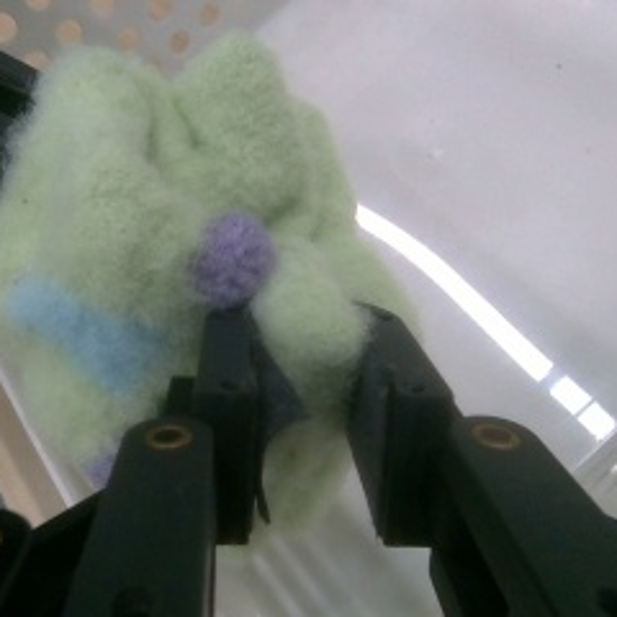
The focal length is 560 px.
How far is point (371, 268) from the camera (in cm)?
10.7
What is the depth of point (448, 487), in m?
0.067
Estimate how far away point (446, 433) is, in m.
0.070
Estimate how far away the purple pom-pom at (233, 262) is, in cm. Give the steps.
Actual size ~ 1.5 cm
Edges: (233, 214), (233, 307)
Size in pixels = 307 - 214 = 93 px
Depth = focal length * actual size / size in pixels = 560 * 1.5 / 93 = 9.0 cm
